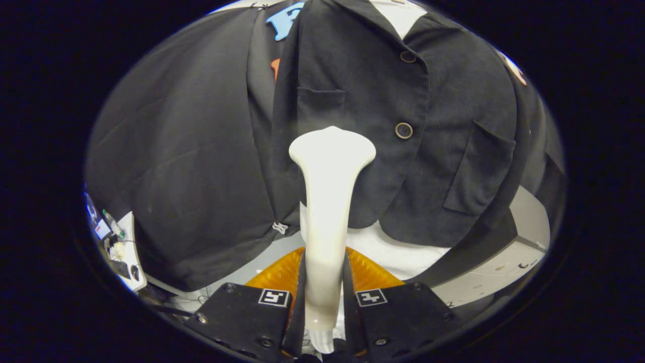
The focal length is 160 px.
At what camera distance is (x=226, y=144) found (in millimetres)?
669

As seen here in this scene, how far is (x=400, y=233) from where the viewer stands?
0.805ft

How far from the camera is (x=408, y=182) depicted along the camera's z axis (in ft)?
0.691

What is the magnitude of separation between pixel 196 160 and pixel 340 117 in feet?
2.418

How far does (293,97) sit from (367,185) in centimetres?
22.0

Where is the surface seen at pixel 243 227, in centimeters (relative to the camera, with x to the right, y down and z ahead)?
(-62.3, 37.3, 104.9)

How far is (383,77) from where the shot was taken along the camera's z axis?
155 mm

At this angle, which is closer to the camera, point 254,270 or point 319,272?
point 319,272

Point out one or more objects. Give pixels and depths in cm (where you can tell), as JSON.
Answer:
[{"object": "chest pocket", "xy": [320, 108], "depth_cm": 21.5}, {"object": "steamer", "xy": [330, 201], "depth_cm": 13.1}, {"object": "larger patch pocket", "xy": [478, 171]}, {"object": "dark cloth wall", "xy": [186, 151]}, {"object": "small cluttered white stand", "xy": [126, 252]}, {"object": "jacket", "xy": [373, 126], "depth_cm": 19.4}]

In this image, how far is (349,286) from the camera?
78 millimetres

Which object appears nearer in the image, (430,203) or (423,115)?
(423,115)

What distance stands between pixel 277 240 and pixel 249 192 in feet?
2.191

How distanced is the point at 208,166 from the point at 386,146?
809 mm

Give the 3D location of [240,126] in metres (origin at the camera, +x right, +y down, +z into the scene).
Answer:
(-0.431, -0.329, 0.678)

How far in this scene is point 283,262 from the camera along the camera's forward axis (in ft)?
0.353

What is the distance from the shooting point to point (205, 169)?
0.641 metres

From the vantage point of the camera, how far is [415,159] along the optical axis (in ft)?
0.627

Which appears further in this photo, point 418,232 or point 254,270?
point 254,270
